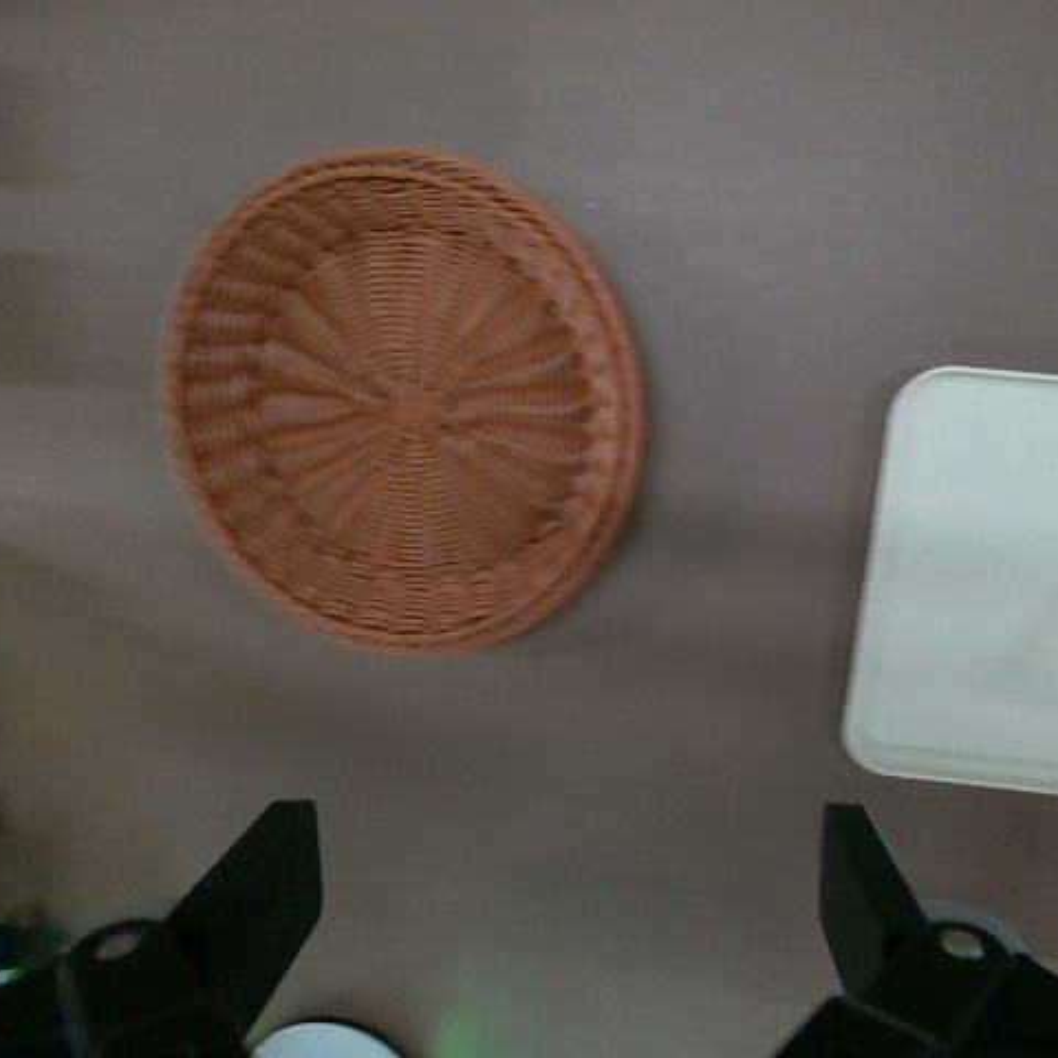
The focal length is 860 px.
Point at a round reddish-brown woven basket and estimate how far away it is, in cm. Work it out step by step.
Location: (406, 408)
Edges: (367, 153), (439, 650)
Apparent size = sqrt((439 - 367)**2 + (650 - 153)**2) = 502 px
Actual size ~ 28.6 cm
Depth = focal length * actual size / apparent size = 860 * 28.6 / 502 = 49.0 cm
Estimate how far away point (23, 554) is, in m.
0.607
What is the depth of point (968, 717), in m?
0.558
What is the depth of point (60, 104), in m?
0.530
